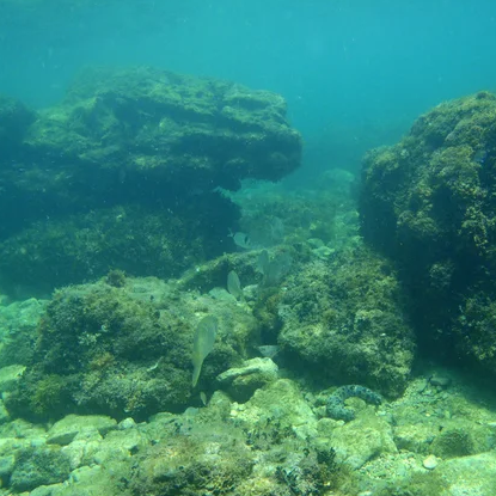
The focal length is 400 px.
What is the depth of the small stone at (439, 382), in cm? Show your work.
Opposite edges: (427, 379), (450, 384)
Actual span ≈ 32.2 cm
Apparent span = √((450 - 427)² + (384 - 379)²) = 24 px
Depth = focal length × actual span / apparent span = 400 × 32.2 / 24 = 536.7 cm
